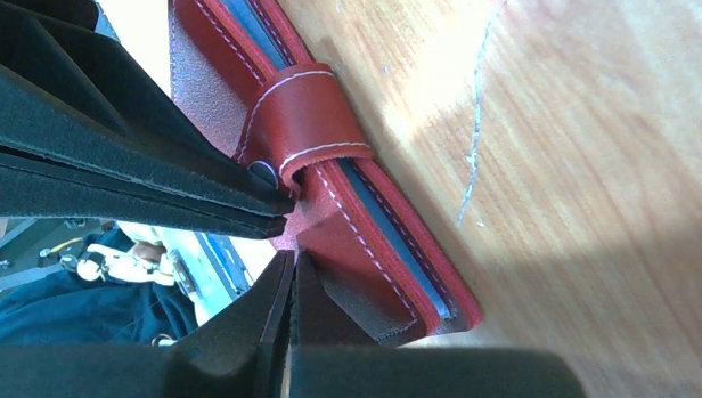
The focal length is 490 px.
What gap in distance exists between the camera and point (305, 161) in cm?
9.9

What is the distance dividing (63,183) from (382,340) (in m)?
0.07

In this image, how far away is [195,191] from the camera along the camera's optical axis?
4.08 inches

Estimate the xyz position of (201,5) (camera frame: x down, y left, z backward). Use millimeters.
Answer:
(-45, 35, -110)

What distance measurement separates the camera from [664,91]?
0.183 ft

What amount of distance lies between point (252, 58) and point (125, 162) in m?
0.04

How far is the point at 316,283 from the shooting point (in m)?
0.11

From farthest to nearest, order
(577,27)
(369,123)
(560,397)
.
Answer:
(369,123) → (577,27) → (560,397)

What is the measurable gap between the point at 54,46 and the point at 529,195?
0.353 feet

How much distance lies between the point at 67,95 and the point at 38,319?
1.10 metres

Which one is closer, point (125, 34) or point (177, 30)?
point (177, 30)

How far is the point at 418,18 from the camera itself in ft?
0.27

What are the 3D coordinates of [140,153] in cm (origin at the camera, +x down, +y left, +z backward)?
(-0.9, 4.3, -9.7)

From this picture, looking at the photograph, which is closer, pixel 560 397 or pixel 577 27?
pixel 560 397

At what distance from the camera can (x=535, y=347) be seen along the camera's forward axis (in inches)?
3.83

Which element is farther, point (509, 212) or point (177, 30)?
point (177, 30)

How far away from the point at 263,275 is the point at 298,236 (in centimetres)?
1.4

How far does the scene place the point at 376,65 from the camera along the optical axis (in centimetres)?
9.6

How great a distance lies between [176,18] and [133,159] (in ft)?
0.15

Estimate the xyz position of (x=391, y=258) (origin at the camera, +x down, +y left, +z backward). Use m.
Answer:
(0.012, -0.008, -0.099)

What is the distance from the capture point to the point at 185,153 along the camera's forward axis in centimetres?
10.9

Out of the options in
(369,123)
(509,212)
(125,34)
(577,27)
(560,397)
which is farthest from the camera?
(125,34)

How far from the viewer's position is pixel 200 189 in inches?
4.08
